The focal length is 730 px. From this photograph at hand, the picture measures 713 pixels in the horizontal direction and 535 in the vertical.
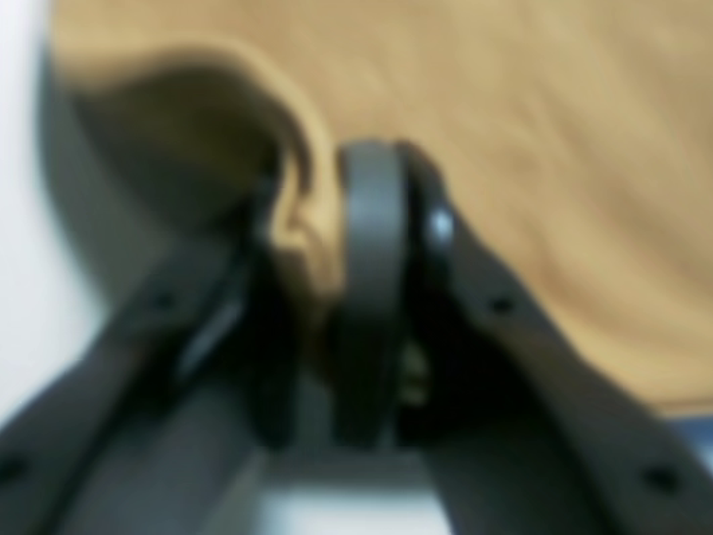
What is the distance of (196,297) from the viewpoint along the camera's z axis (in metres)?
0.086

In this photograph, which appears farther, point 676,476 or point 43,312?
point 43,312

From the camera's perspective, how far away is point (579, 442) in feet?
0.217

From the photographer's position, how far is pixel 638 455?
0.217ft

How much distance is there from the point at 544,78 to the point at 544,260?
37mm

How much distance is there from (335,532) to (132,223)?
0.075 meters

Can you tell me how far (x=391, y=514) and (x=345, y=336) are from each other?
0.072 m

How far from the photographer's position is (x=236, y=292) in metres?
0.089

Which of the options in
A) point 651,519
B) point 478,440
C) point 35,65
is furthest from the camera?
point 35,65

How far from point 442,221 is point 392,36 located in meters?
0.058

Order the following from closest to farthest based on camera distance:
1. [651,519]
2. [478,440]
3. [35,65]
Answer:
[651,519] → [478,440] → [35,65]

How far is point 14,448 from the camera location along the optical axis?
6.5 cm

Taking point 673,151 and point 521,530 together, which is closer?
point 521,530

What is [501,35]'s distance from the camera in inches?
5.83

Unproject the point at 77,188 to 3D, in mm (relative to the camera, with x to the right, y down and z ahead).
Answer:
(-52, -15, 133)

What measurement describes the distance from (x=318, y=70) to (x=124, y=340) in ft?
0.250

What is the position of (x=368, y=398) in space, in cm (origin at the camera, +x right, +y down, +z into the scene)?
(0.2, 1.8, 10.2)

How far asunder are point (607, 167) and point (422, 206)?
2.81 inches

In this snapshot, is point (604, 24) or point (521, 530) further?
point (604, 24)

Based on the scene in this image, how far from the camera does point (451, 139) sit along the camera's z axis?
145 millimetres

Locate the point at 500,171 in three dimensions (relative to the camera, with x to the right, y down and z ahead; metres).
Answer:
(0.029, -0.019, 0.147)

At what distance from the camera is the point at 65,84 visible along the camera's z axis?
12.8 cm

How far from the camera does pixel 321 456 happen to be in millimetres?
150
